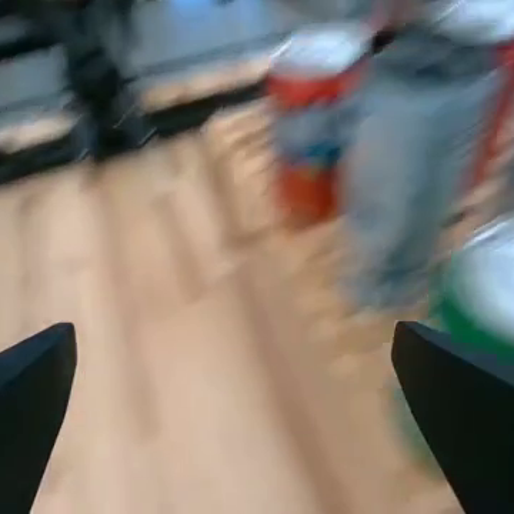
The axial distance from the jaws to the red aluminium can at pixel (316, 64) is 0.201 m.
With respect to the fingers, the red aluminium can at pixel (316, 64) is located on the right.
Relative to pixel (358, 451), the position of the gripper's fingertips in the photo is higher.
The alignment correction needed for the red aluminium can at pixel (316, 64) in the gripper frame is 0.060 m right and 0.068 m up.
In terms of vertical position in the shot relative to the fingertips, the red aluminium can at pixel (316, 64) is further up.
